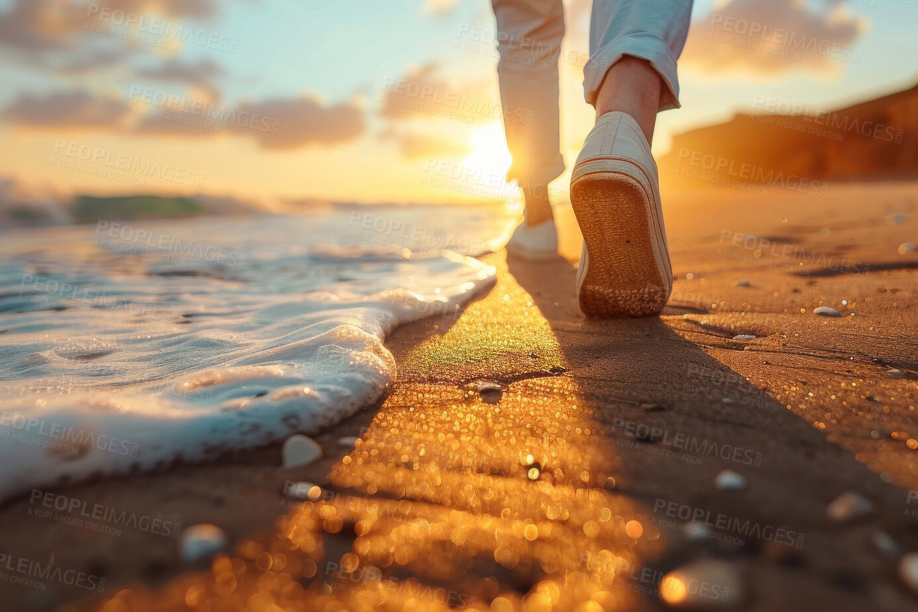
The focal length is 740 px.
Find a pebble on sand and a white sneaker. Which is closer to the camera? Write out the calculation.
Pebble on sand: pixel (703, 585), depth ≈ 41.5 cm
White sneaker: pixel (619, 223), depth ≈ 81.1 cm
Compare the depths: 41.5 < 81.1
Closer to the camera: pebble on sand
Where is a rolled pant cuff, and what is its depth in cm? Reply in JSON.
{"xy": [636, 50], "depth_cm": 87.1}
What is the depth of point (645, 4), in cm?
89.0
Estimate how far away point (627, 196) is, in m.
0.789
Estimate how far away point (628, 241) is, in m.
0.825
